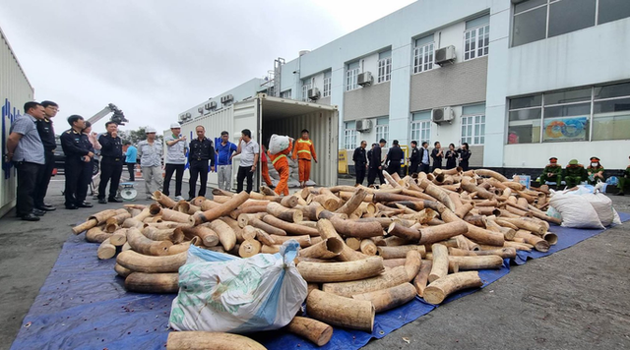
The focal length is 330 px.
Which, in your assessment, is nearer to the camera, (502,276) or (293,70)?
(502,276)

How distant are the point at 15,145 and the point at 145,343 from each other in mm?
5307

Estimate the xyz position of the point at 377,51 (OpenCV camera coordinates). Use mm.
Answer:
(3540, -6996, 18812)

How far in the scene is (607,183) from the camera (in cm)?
1098

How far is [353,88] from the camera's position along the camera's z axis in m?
20.5

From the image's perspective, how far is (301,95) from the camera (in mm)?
24344

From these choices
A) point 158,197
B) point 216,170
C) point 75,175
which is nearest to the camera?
point 158,197

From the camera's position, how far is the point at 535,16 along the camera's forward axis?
1288 cm

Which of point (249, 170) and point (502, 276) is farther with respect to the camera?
point (249, 170)

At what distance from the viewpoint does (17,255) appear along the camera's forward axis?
380 cm

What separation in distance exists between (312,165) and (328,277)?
29.5 ft

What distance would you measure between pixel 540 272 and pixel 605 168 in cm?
1069

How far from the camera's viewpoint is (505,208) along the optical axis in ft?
19.5

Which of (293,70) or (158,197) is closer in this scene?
(158,197)

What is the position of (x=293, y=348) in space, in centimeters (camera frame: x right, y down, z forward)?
(-13, 108, 206)

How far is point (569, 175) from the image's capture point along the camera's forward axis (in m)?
11.0

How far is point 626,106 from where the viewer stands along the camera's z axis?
35.9 ft

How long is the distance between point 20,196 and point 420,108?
15.5 meters

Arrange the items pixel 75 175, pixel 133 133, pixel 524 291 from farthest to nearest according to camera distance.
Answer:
pixel 133 133
pixel 75 175
pixel 524 291

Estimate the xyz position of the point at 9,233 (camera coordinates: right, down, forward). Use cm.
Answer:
(-436, 84, 474)

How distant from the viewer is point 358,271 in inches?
103

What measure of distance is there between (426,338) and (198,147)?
697cm

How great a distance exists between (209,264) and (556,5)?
1571 centimetres
